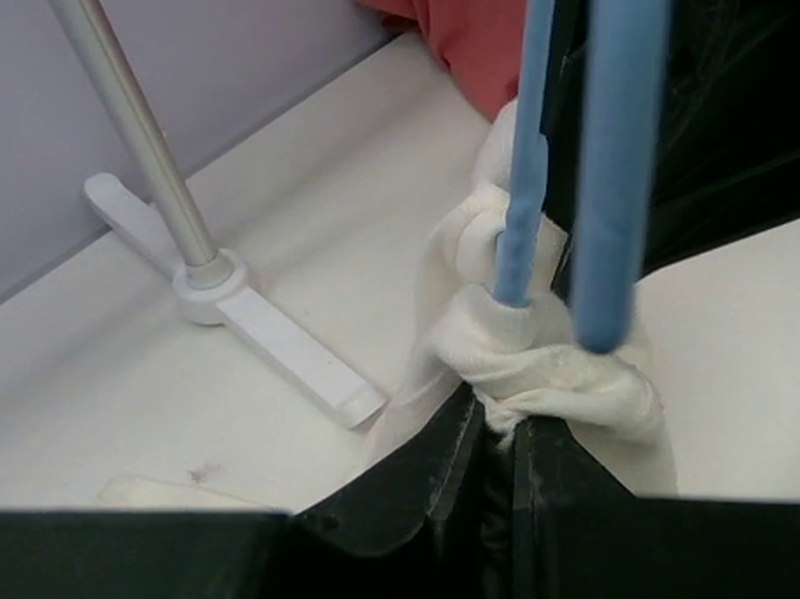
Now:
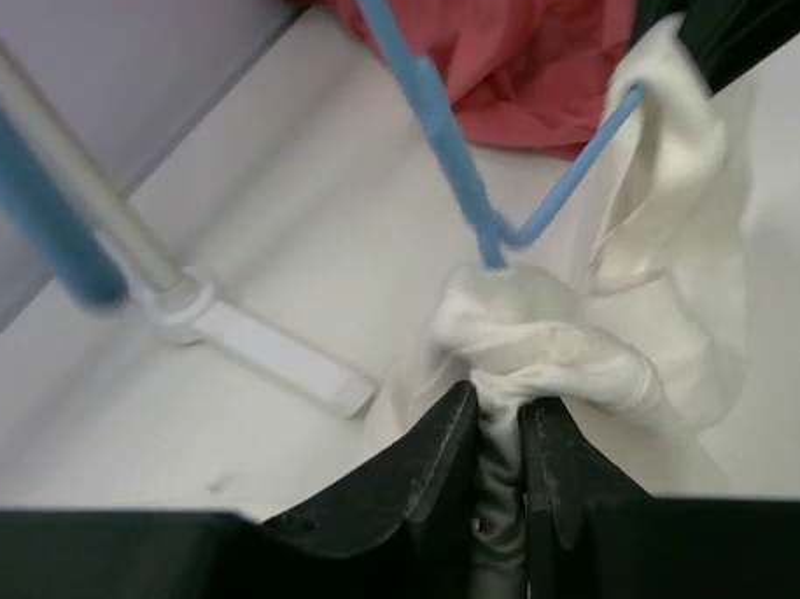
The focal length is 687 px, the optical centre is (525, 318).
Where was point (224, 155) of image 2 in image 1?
[289, 153]
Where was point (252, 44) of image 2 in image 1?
[341, 59]
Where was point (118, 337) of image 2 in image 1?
[142, 307]
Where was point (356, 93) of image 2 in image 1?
[430, 117]
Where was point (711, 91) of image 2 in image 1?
moved
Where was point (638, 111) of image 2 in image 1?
moved
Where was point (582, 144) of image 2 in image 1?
hidden
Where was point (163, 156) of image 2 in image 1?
[231, 146]
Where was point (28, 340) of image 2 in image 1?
[56, 295]
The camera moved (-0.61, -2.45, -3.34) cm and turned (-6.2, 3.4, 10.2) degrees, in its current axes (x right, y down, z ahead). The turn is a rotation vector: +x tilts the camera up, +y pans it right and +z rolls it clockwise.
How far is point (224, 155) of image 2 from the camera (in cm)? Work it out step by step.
Match in image 1: (289, 153)
Lens distortion: small
With the camera's turn undone = (289, 153) rotated by (6.2, -3.4, -10.2) degrees = (201, 119)
Disparity in y = 119 - 155 = -36 px
Pixels from centre = 119 - 318 = -199 px
Depth = (focal length · move down - pixels from centre · move ahead) / disparity = (687 · (-2.45) - (-199) · (-3.34)) / (-36) = (-1683.15 - 664.66) / (-36) = -2347.81 / (-36) = 65.2 cm
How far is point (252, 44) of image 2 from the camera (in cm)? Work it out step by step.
Match in image 1: (341, 59)
Lens distortion: small
With the camera's turn undone = (341, 59) rotated by (6.2, -3.4, -10.2) degrees = (234, 8)
Disparity in y = 8 - 44 = -36 px
Pixels from centre = 8 - 318 = -310 px
Depth = (focal length · move down - pixels from centre · move ahead) / disparity = (687 · (-2.45) - (-310) · (-3.34)) / (-36) = (-1683.15 - 1035.4) / (-36) = -2718.55 / (-36) = 75.5 cm
